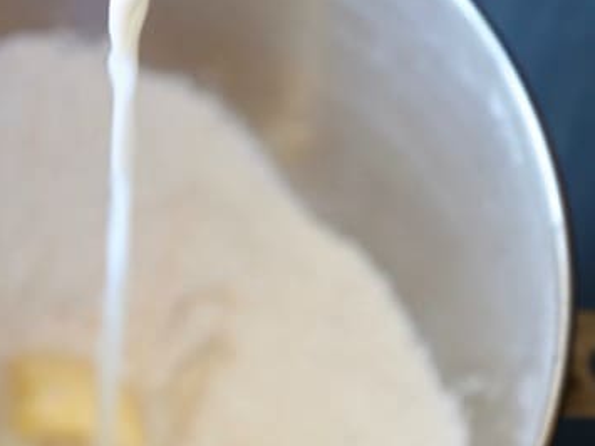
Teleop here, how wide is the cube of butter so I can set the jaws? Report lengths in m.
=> 0.021
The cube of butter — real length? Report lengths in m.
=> 0.033
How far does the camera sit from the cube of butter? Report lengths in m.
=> 0.506
